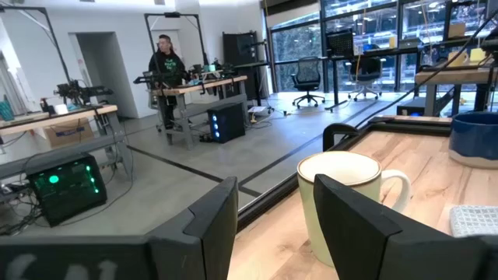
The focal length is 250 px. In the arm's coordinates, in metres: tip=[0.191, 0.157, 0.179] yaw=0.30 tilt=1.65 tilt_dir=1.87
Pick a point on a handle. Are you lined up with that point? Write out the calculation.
Handle: pixel (407, 190)
Spot straight below the gripper: below the image
Gap right in the image: about 0.180 m
Gap up in the image: about 0.201 m
Image right, in the arm's axes = (cos(yaw), sin(yaw)) = (cos(0.30), sin(0.30)) = (0.955, 0.296)
Image up, in the arm's axes = (-sin(yaw), cos(yaw)) = (-0.296, 0.955)
Move = gap right * image right + gap up * image up = 0.180 * (0.955, 0.296) + 0.201 * (-0.296, 0.955) = (0.112, 0.245) m
New position = tip + move = (0.191, 0.157) + (0.112, 0.245) = (0.303, 0.402) m
Length of the move = sqrt(0.112^2 + 0.245^2) = 0.269 m
Lined up (within 0.02 m)? 0.269 >= 0.02, so no
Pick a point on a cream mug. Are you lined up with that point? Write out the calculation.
Cream mug: pixel (350, 167)
Spot straight below the gripper: below the image
Gap right in the image: about 0.094 m
Gap up in the image: about 0.169 m
Image right, in the arm's axes = (cos(yaw), sin(yaw)) = (cos(0.30), sin(0.30)) = (0.955, 0.296)
Image up, in the arm's axes = (-sin(yaw), cos(yaw)) = (-0.296, 0.955)
Move = gap right * image right + gap up * image up = 0.094 * (0.955, 0.296) + 0.169 * (-0.296, 0.955) = (0.040, 0.189) m
New position = tip + move = (0.191, 0.157) + (0.040, 0.189) = (0.231, 0.346) m
Length of the move = sqrt(0.040^2 + 0.189^2) = 0.193 m
Lined up (within 0.02 m)? 0.193 >= 0.02, so no
